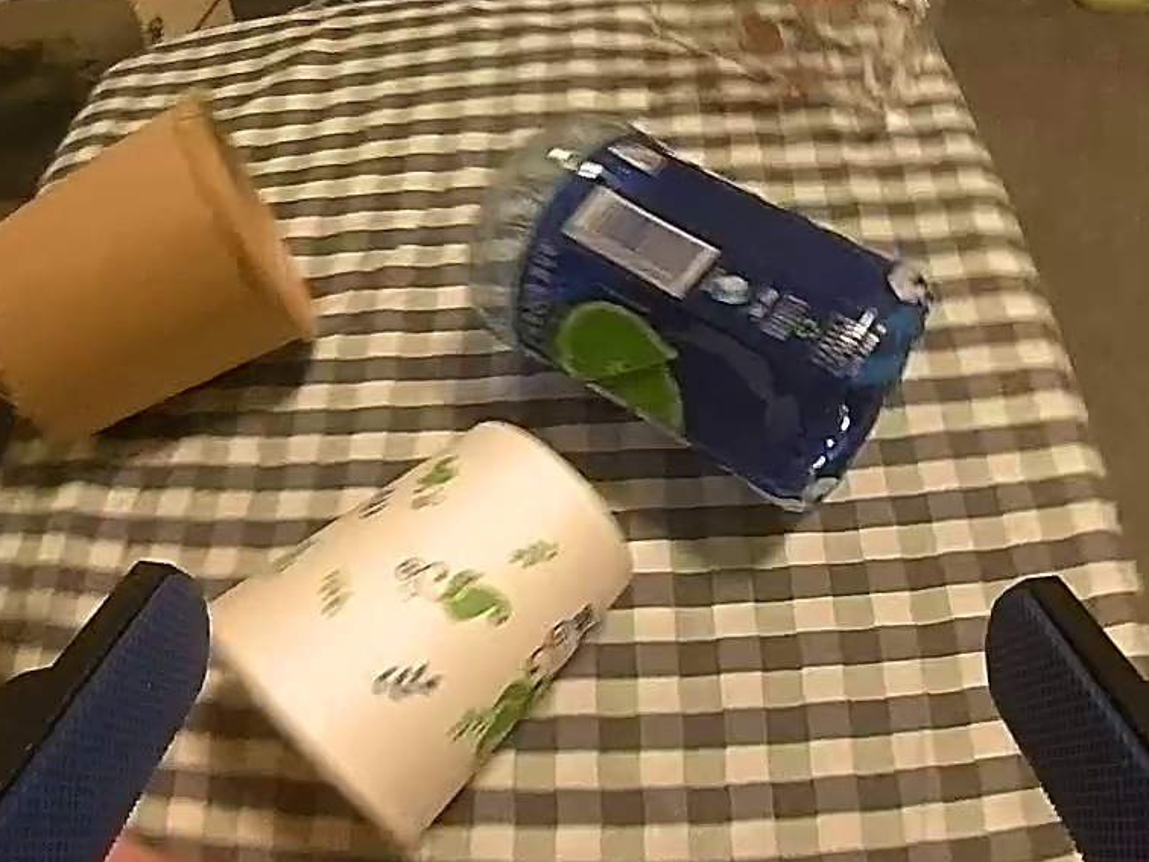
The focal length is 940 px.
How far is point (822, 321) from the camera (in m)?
0.20
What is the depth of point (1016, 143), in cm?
107.0
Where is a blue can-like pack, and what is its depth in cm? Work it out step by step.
Location: (724, 316)
Edge pixels: (631, 409), (741, 189)
Size in the image = sqrt((741 - 631)^2 + (409 - 189)^2) = 246 px
Physical size: about 5.9 cm
Depth = focal length * physical size / size in the image = 940 * 5.9 / 246 = 22.5 cm
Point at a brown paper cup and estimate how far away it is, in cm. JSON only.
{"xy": [142, 275], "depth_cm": 23.0}
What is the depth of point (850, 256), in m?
0.21
